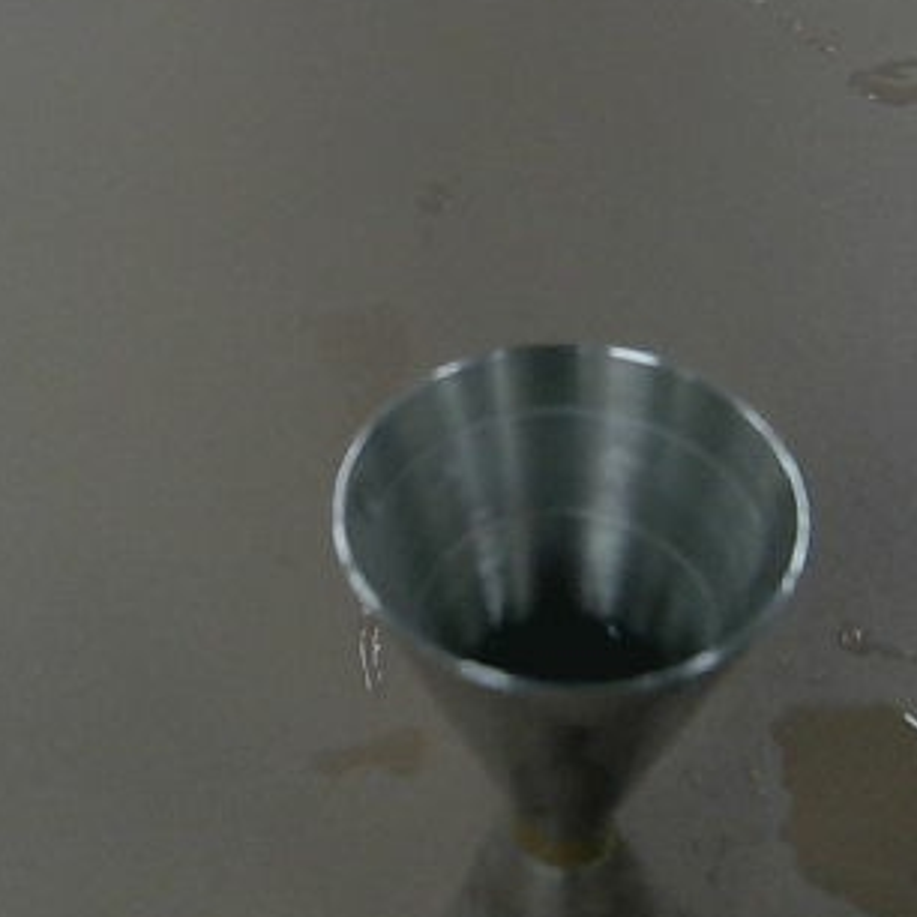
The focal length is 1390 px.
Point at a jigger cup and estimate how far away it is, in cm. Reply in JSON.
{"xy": [567, 522], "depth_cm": 16.7}
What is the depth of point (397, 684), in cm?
26.0
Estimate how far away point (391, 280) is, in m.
0.345
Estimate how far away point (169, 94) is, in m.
0.418
